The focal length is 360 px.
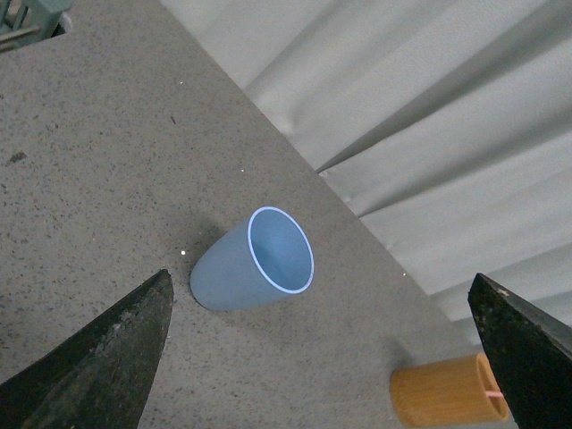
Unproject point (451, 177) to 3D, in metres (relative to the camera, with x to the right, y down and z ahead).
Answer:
(0.276, -0.071, 0.589)

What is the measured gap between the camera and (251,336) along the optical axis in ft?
1.232

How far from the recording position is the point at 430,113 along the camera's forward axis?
0.535 metres

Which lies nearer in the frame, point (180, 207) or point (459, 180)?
point (180, 207)

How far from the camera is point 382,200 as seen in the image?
2.173 feet

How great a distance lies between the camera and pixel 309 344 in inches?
17.19

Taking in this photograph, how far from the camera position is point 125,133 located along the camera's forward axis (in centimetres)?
36.5

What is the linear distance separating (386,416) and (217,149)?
42.8cm

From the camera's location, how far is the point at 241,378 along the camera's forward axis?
0.344 meters

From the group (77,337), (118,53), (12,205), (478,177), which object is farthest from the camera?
(478,177)

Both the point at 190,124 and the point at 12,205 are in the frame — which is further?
the point at 190,124

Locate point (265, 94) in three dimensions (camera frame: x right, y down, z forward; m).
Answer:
(-0.031, -0.202, 0.572)

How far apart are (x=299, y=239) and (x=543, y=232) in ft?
1.685

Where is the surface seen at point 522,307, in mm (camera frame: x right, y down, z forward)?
(55, 21, 83)

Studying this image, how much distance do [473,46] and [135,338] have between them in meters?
0.531

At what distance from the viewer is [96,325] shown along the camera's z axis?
0.076 m

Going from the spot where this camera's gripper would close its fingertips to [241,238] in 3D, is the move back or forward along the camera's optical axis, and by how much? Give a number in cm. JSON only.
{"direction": "forward", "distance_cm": 18.1}

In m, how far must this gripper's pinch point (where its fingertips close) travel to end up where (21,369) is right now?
0.229

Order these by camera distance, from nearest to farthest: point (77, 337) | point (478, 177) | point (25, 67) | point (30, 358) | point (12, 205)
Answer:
point (77, 337), point (30, 358), point (12, 205), point (25, 67), point (478, 177)

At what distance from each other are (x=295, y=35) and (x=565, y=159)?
43.4 cm

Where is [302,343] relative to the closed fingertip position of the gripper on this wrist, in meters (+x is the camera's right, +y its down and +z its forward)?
(0.010, 0.130, 0.326)

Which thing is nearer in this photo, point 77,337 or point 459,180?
point 77,337

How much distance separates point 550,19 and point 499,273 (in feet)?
1.458

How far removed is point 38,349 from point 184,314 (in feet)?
0.385

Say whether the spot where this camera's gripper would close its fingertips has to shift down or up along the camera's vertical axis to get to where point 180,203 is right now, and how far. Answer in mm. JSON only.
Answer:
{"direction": "up", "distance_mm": 36}

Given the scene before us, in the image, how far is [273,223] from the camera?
329mm

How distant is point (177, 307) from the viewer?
32.6 cm
